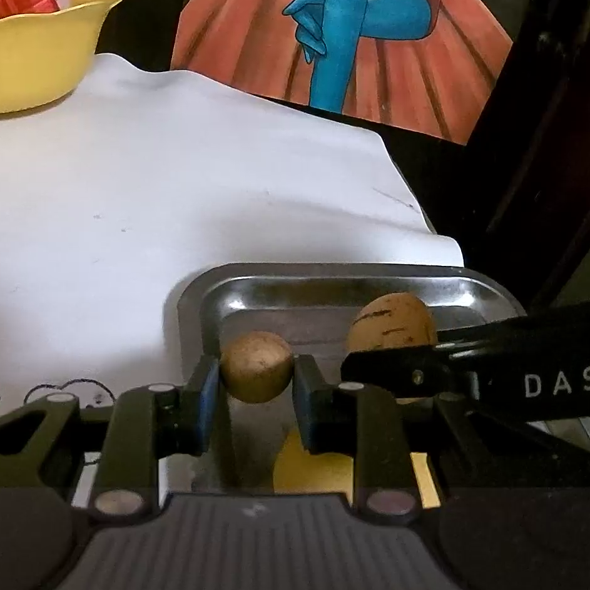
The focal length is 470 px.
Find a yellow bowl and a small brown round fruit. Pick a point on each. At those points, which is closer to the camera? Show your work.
Yellow bowl: pixel (7, 54), depth ~ 27.7 cm
Small brown round fruit: pixel (256, 368), depth ~ 15.7 cm
Comparison: 15.7 < 27.7
Closer to the camera: small brown round fruit
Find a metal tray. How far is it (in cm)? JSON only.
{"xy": [314, 279], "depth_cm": 24.5}
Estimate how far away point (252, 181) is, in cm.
34.5
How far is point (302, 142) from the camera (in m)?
0.426
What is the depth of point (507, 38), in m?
0.707
